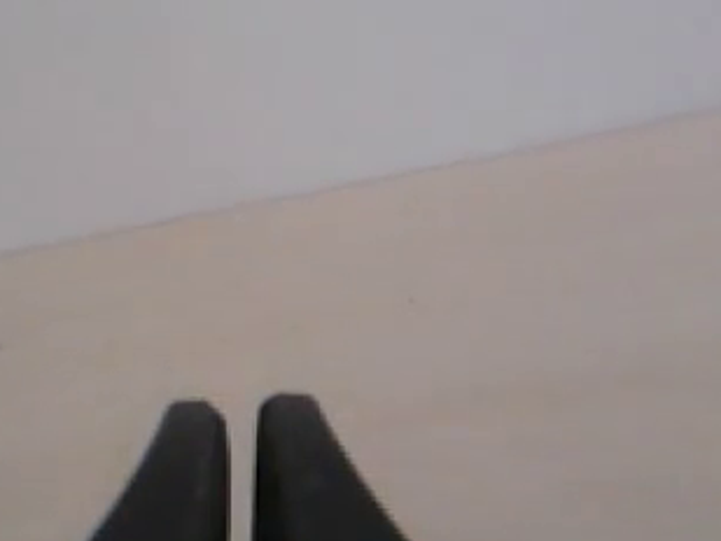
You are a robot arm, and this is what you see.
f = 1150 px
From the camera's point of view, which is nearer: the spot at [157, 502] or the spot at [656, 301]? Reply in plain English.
It looks like the spot at [157, 502] is nearer.
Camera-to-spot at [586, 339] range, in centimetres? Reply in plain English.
Roughly 52.1 centimetres from the viewpoint.
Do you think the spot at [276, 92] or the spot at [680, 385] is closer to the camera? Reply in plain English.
The spot at [680, 385], I think.
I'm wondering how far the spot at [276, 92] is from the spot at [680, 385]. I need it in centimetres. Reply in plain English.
About 30.4 centimetres apart.
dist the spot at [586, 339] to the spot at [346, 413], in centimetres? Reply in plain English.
About 11.0 centimetres, straight-line.
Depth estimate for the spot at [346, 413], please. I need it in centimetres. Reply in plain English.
Approximately 50.6 centimetres.
